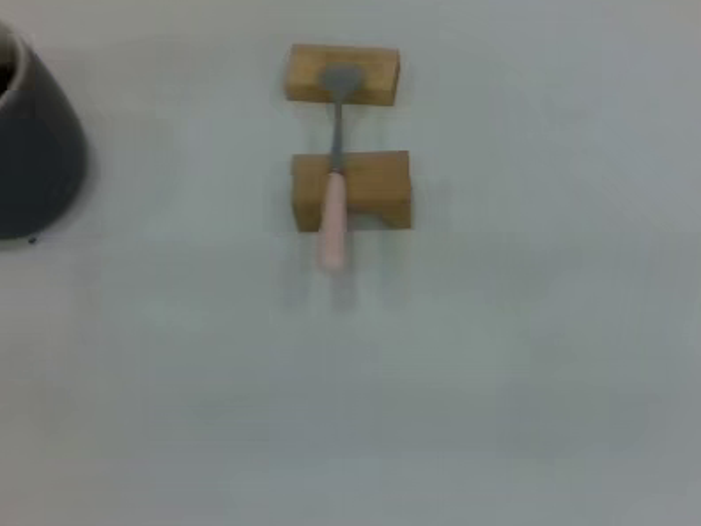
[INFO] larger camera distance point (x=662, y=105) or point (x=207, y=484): point (x=662, y=105)
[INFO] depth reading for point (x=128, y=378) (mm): 520
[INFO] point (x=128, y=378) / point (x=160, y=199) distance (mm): 104
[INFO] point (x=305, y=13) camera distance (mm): 633
